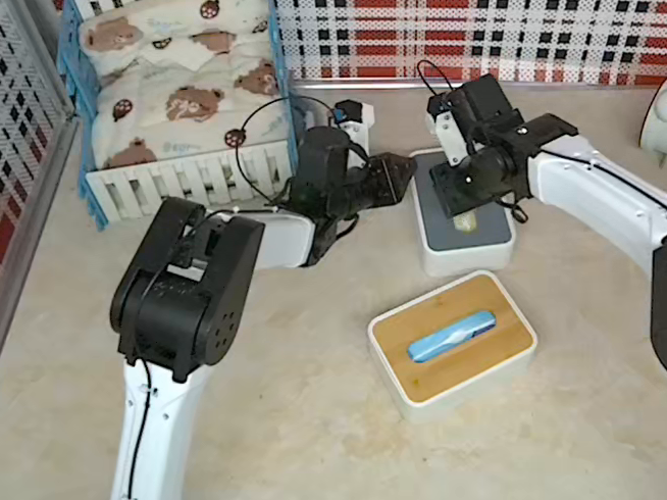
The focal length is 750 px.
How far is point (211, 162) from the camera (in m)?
1.029
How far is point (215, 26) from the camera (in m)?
1.117
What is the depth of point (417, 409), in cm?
85.7
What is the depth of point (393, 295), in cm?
99.3
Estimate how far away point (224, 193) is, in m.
1.071
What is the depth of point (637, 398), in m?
0.911
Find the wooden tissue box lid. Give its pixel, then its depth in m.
(430, 344), 0.898 m
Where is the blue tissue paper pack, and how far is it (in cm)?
(431, 345), 89.8 cm
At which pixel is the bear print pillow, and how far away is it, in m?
(193, 71), 1.145 m
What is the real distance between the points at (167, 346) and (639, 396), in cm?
58.5
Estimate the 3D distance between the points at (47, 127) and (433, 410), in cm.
80.2
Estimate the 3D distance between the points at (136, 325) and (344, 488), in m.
0.371
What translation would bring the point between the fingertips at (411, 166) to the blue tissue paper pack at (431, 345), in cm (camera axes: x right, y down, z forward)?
2.0, 21.3, -16.4
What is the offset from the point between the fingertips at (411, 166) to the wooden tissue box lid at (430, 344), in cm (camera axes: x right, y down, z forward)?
1.9, 21.2, -16.3
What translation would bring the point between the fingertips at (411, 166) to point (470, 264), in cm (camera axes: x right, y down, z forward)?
7.7, 13.0, -6.4
